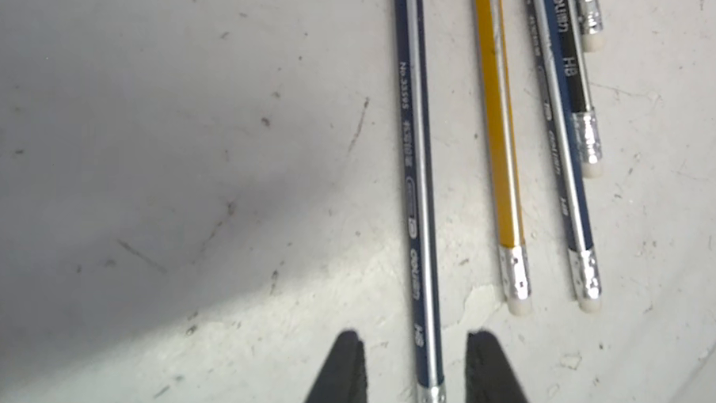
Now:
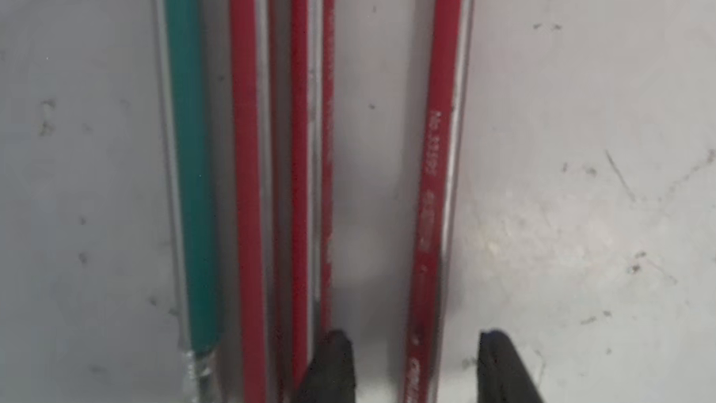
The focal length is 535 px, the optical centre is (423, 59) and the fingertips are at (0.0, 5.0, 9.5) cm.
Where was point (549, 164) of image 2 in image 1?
[61, 271]
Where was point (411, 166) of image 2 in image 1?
out of view
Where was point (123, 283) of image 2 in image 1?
out of view
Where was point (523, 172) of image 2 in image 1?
[34, 289]
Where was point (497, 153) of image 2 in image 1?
out of view
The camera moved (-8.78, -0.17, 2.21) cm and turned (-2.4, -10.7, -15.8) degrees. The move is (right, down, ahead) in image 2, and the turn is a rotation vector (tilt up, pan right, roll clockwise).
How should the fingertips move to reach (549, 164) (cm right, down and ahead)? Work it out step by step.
Match in image 1: (61, 271)
Lens distortion: small
With the camera's turn undone = (61, 271) rotated by (2.4, 10.7, 15.8) degrees = (159, 144)
Parallax in x = 159 - 549 = -390 px
Pixels from centre = 159 - 423 = -264 px
Depth = (focal length * move right - pixels from centre * move ahead) / parallax = (535 * (-8.78) - (-264) * 2.21) / (-390) = (-4697.3 - (-583.44)) / (-390) = -4113.86 / (-390) = 10.5 cm
Right of the camera: about 2.5 cm
Down from the camera: about 1.9 cm
Offset = (right, down, depth) - fingertips = (2.5, 1.9, 10.5) - (0.0, 5.0, 9.5) = (2.5, -3.1, 1.0) cm
Would closing now pinch that exact spot? no
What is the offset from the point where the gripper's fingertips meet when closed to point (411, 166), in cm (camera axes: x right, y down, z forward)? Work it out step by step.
Match in image 1: out of view, so can't triangulate
Estimated depth: about 10.1 cm
Right of the camera = (x - centre x) * depth / focal length = (411 - 423) * 10.1 / 535 = -0.2 cm
Down from the camera = (y - centre y) * depth / focal length = (166 - 59) * 10.1 / 535 = 2.0 cm
Offset = (right, down, depth) - fingertips = (-0.2, 2.0, 10.1) - (0.0, 5.0, 9.5) = (-0.2, -3.0, 0.6) cm
Would closing now pinch that exact spot? no
